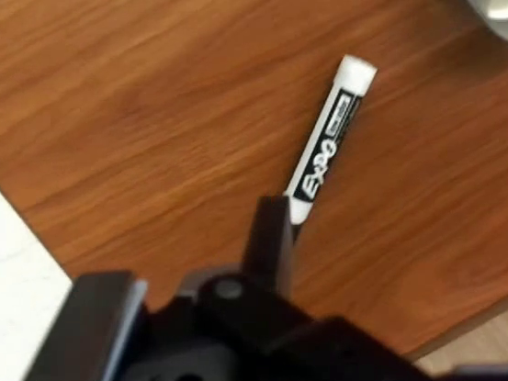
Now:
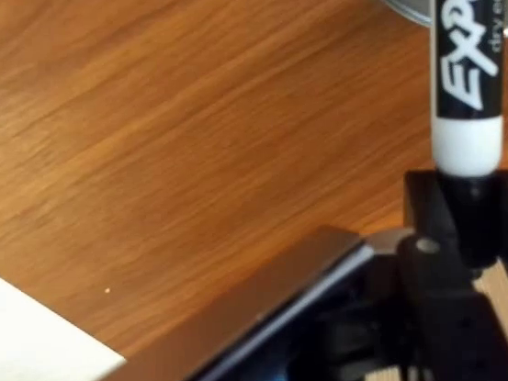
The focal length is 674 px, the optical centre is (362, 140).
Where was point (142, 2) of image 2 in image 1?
[278, 48]
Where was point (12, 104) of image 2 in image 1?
[157, 122]
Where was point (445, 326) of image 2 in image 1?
on the gripper
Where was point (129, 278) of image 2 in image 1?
hidden
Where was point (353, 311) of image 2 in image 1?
on the gripper
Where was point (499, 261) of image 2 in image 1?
on the gripper
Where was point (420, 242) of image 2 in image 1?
on the gripper
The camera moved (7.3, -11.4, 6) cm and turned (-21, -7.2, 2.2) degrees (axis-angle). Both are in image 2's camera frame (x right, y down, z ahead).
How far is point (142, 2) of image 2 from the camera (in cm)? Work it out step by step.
Same point in image 1: (278, 48)
Lens distortion: small
Without the rotation = (278, 48) rotated by (21, 7.2, -2.2) degrees = (350, -226)
Shift in y = -226 - 2 = -228 px
Pixels from centre = -226 - 140 = -366 px
Depth = (focal length · move down - pixels from centre · move ahead) / shift = (674 · (-11.4) - (-366) · 6) / (-228) = (-7683.6 - (-2196)) / (-228) = -5487.6 / (-228) = 24.1 cm
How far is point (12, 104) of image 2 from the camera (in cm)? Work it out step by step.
Same point in image 1: (157, 122)
Lens distortion: small
Without the rotation = (157, 122) rotated by (21, 7.2, -2.2) degrees = (230, -128)
Shift in y = -128 - 104 = -232 px
Pixels from centre = -128 - 140 = -268 px
Depth = (focal length · move down - pixels from centre · move ahead) / shift = (674 · (-11.4) - (-268) · 6) / (-232) = (-7683.6 - (-1608)) / (-232) = -6075.6 / (-232) = 26.2 cm
